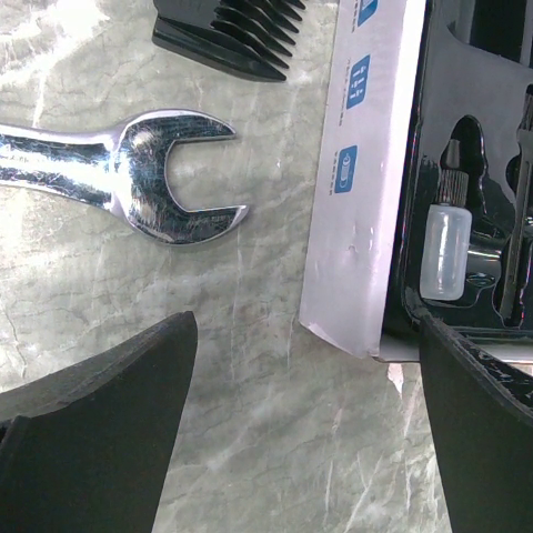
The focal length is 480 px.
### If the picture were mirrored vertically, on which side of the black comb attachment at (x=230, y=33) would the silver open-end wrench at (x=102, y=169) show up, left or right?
left

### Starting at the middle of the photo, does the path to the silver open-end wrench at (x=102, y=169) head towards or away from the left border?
towards

